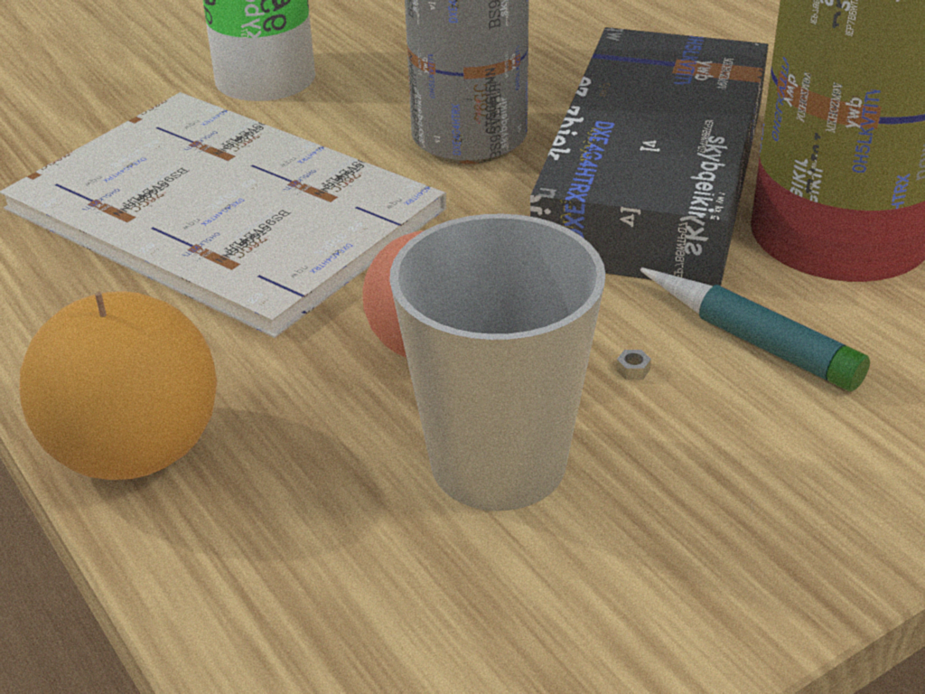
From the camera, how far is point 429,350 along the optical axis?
18.68 inches

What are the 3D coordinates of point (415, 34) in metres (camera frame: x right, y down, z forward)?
(-0.024, -0.159, 0.691)

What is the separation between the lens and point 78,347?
1.652 feet

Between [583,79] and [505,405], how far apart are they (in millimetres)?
289

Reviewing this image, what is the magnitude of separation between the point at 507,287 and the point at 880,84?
187mm

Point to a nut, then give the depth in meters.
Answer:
[633,364], 0.593 meters

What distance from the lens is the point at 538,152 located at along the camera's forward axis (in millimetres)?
737

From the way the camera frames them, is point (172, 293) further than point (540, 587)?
Yes

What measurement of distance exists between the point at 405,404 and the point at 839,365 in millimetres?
184

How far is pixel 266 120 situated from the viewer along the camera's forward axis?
771 mm

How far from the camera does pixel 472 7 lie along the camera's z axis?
2.187ft

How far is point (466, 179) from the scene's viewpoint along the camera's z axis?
28.22 inches

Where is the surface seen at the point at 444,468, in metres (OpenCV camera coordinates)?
(-0.007, 0.047, 0.521)

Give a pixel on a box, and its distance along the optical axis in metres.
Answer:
(656, 152), 0.657 metres

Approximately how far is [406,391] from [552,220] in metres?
0.116

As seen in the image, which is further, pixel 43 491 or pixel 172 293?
pixel 172 293

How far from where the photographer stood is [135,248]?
2.146 ft

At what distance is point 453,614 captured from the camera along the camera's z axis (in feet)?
1.594

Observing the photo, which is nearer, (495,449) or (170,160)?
(495,449)
